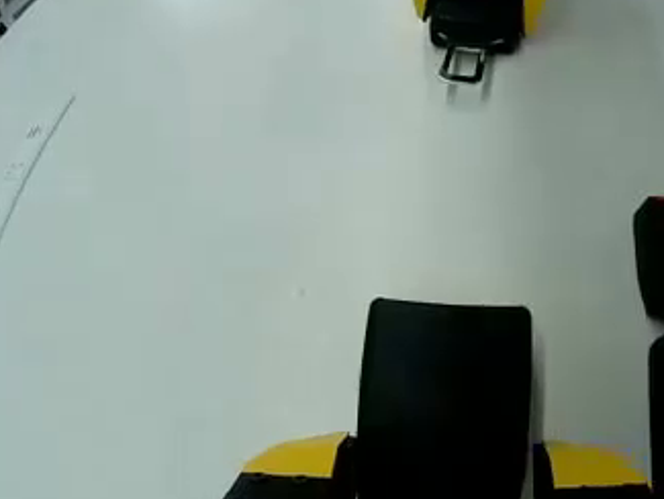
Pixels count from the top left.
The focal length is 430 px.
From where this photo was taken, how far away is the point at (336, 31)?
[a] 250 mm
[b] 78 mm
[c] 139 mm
[a] 250 mm
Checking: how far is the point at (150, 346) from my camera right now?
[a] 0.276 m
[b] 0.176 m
[b] 0.176 m
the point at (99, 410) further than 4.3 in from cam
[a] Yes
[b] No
[a] Yes
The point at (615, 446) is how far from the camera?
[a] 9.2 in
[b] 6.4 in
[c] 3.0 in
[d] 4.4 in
[d] 4.4 in
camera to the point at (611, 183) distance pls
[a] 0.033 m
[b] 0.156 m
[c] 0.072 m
[b] 0.156 m
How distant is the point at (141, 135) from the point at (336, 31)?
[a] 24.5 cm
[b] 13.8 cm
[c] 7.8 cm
[b] 13.8 cm
